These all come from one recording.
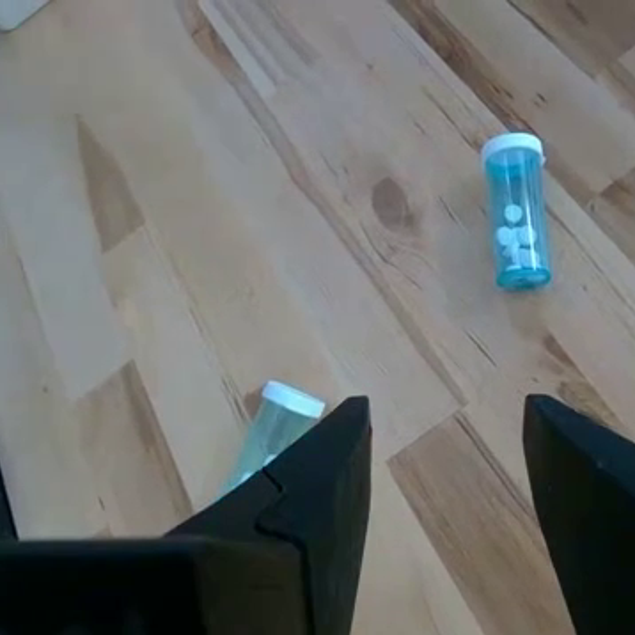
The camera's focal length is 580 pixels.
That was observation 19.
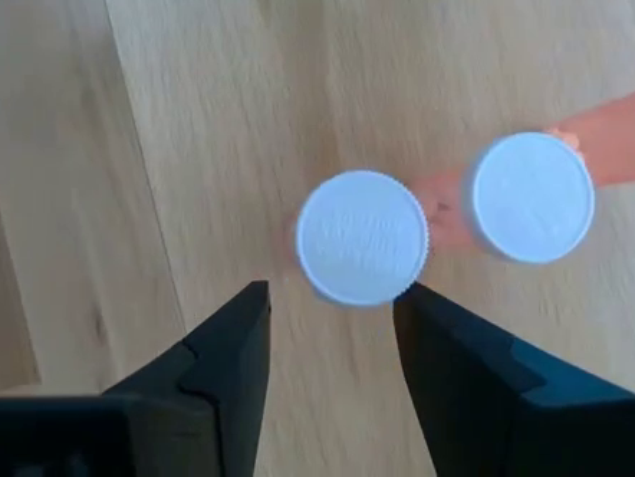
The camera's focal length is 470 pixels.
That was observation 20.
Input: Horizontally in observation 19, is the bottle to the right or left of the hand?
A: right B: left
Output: A
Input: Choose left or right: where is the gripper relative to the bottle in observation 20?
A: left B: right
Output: A
